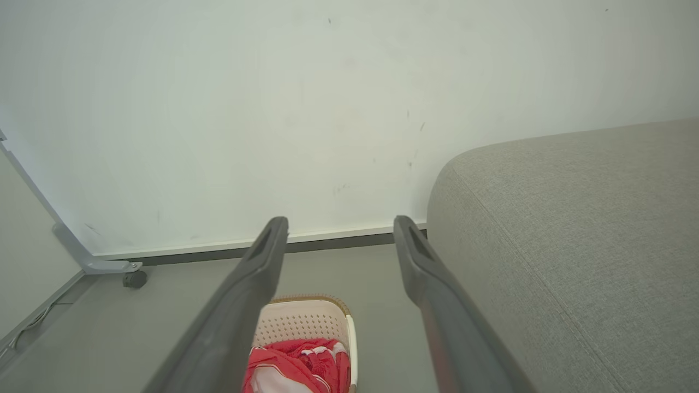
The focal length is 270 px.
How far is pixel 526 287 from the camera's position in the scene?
277mm

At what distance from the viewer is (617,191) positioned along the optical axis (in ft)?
1.025

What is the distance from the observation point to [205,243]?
3.098 feet

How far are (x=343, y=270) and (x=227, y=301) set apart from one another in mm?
798

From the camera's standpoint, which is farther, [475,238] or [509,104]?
[509,104]

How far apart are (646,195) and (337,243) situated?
0.747 metres

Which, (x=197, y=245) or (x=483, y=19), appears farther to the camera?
(x=197, y=245)

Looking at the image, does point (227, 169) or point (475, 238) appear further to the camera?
point (227, 169)

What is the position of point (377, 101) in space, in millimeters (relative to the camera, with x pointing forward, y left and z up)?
(659, -70, 273)

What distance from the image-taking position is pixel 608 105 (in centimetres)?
64.7

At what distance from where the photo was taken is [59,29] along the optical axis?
22.39 inches

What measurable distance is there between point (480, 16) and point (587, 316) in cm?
61.5

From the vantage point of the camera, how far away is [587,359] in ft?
0.670

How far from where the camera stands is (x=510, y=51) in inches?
23.35

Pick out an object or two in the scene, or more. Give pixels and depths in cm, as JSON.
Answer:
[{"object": "basket", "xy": [303, 322], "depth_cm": 57.3}]

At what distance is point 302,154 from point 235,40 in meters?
0.294

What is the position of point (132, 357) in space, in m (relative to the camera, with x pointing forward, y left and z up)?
(0.685, 0.577, -0.389)

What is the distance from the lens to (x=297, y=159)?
0.749 metres
